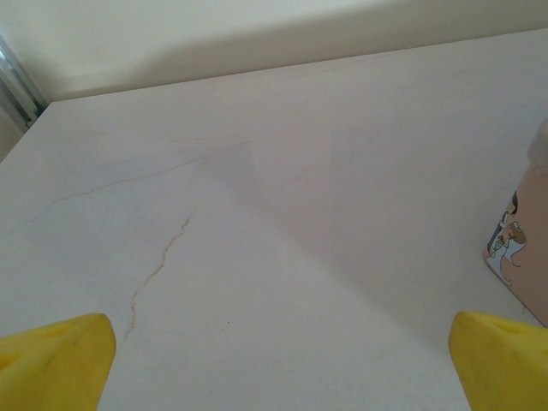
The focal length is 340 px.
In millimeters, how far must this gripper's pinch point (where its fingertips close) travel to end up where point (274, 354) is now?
87

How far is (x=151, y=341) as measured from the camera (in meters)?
0.184

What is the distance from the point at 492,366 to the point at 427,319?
0.103 meters

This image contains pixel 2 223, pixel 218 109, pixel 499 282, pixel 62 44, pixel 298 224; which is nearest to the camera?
pixel 499 282

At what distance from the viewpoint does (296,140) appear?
29.3cm

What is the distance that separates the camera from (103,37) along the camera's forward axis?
0.396 meters

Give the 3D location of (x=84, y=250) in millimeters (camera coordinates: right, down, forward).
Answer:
(-135, 32, 237)

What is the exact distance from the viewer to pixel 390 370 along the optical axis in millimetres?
157

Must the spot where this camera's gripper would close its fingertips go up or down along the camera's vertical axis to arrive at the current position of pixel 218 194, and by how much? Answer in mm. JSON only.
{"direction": "up", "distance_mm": 43}

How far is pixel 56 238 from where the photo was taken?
9.82 inches

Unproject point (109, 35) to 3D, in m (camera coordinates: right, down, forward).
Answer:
(-0.196, -0.201, 0.394)

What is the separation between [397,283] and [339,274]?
0.106ft

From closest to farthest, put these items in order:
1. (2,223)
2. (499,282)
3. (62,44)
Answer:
(499,282) < (2,223) < (62,44)

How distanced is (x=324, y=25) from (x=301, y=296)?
34.1 centimetres

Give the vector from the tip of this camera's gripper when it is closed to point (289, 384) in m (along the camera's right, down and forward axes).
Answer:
(0.006, 0.050, 0.066)

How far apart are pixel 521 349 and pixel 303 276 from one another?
13.6 centimetres

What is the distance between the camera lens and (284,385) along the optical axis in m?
0.159

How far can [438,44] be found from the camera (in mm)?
419

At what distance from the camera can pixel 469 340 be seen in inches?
3.30

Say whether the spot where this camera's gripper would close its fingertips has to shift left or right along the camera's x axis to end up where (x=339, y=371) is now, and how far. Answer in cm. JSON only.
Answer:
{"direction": "right", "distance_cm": 3.0}

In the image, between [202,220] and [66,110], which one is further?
[66,110]

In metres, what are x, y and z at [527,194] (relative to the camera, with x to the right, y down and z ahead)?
(0.110, -0.004, 0.145)

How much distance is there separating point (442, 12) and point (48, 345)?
0.481 metres

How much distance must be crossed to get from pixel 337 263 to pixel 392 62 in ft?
0.882

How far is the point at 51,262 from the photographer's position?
23.4 centimetres

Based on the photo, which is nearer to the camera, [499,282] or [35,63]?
[499,282]

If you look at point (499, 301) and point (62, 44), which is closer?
point (499, 301)
